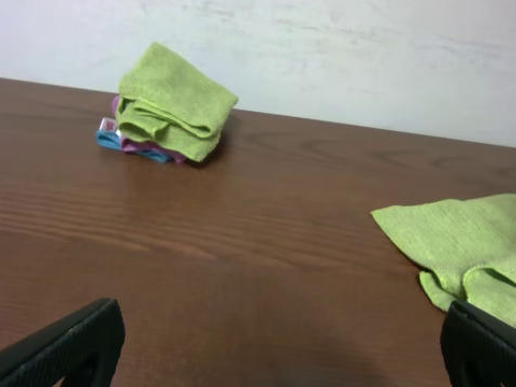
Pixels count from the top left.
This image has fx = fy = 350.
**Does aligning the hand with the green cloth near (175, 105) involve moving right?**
No.

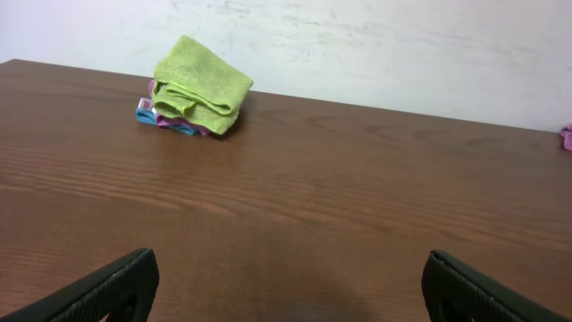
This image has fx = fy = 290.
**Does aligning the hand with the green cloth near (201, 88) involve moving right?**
No.

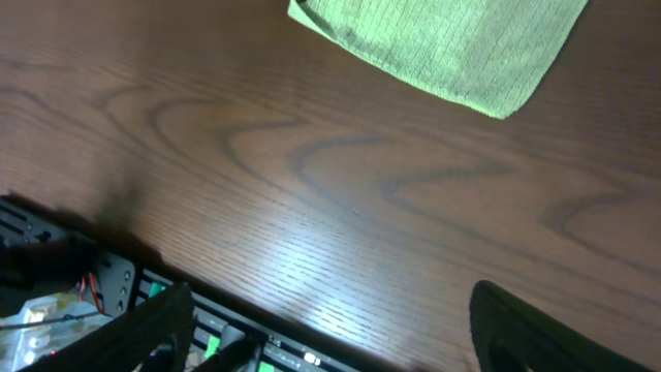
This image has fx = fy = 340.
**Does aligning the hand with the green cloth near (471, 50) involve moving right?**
Yes.

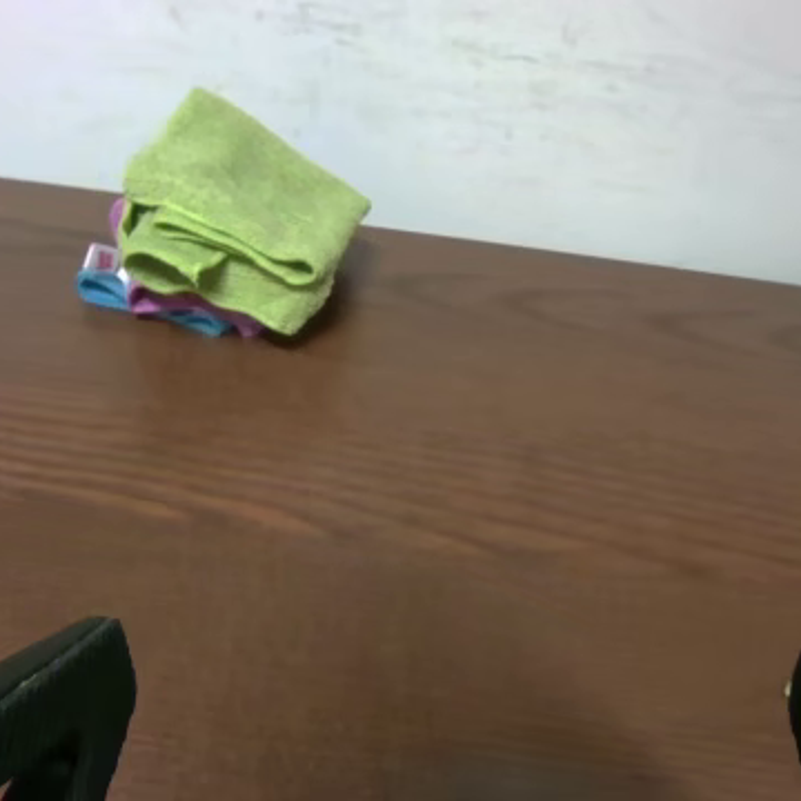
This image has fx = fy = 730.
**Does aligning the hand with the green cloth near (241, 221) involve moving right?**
No.

